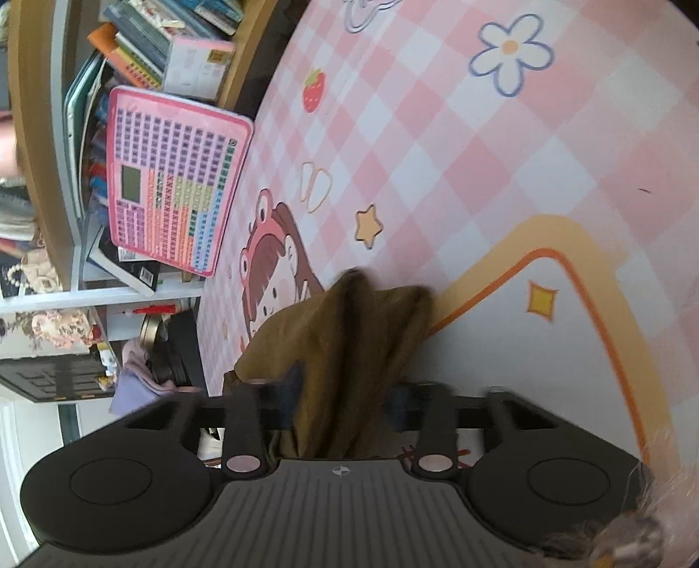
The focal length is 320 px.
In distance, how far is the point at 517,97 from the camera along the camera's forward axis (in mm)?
100

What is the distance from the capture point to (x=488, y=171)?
0.119 meters

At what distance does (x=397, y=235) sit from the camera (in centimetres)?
17.0

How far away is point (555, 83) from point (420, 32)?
89 mm

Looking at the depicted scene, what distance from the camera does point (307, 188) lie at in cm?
24.9

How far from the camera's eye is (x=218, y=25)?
11.38 inches

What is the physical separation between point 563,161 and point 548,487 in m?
0.104

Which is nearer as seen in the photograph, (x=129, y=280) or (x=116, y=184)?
(x=116, y=184)

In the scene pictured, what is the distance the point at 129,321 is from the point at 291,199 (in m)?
0.965

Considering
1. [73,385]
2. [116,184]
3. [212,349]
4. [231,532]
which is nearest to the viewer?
[231,532]

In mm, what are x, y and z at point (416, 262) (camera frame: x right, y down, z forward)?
(39, -14, 160)

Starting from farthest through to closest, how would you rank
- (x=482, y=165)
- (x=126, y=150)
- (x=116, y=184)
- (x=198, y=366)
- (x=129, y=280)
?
(x=198, y=366) → (x=129, y=280) → (x=116, y=184) → (x=126, y=150) → (x=482, y=165)

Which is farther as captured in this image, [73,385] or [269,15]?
[73,385]

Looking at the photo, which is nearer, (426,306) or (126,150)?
(426,306)

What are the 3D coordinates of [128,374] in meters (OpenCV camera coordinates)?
(-0.595, 0.237, 0.766)

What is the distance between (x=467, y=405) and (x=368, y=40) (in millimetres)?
217

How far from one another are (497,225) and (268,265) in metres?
0.253

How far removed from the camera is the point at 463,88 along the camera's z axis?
0.121 metres

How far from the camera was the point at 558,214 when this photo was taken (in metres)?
0.095

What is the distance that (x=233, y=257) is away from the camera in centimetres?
44.1

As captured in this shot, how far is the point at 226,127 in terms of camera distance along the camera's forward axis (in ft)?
1.131

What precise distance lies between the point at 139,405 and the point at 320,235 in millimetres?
834

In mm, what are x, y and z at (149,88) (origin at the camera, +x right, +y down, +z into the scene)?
(-257, -277, 326)
